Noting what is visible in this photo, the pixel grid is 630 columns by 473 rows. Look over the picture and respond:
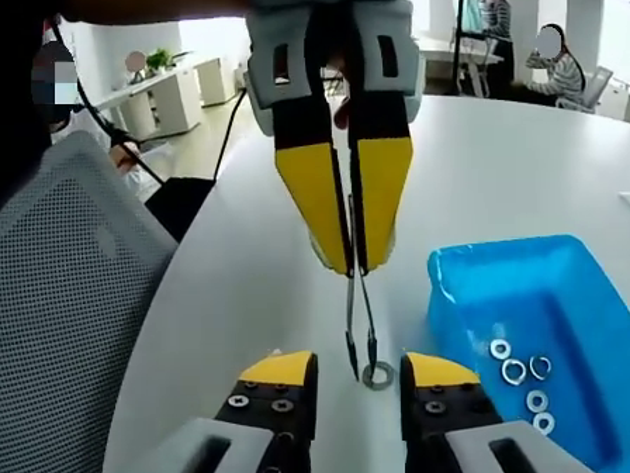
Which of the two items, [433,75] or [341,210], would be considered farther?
[433,75]

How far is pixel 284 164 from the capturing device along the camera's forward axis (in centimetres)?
10.3

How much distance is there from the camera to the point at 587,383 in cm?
11.3

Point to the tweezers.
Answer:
(371, 338)

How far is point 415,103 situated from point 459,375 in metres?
0.103

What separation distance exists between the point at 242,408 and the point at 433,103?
658 millimetres

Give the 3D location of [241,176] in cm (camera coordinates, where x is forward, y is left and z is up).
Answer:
(38.0, 9.9, 7.7)

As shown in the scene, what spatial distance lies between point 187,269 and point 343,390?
0.174 meters

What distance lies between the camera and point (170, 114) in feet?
9.362

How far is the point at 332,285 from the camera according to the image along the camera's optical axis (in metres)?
0.225

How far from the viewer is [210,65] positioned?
10.817ft

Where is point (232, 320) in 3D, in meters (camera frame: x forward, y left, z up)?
(0.209, 0.062, -0.061)

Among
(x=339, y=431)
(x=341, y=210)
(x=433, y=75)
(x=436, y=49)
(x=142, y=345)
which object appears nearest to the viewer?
(x=341, y=210)

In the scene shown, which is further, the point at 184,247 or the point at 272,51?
the point at 184,247

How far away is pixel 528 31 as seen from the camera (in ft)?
8.368

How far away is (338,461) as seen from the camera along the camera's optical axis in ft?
0.415

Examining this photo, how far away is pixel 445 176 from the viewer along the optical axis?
1.070 feet

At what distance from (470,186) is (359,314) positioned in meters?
0.211
